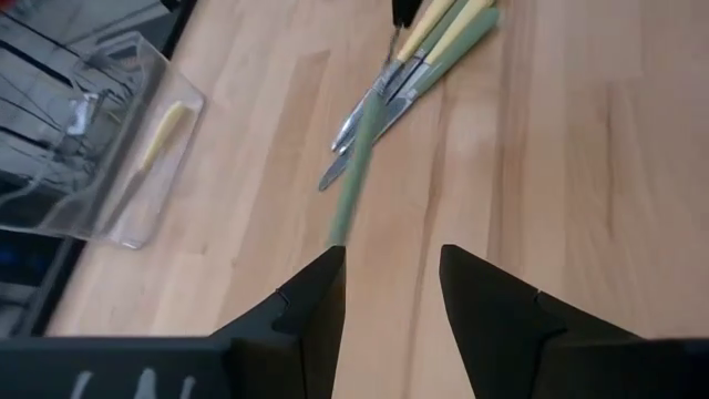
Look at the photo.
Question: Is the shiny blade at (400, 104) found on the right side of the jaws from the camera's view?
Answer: yes

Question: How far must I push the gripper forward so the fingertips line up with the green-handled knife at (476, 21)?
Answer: Close to 257 millimetres.

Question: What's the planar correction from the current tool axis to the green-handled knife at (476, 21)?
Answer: Move the gripper 95 millimetres right and 98 millimetres up.

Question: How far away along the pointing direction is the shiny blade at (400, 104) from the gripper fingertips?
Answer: Roughly 241 millimetres.

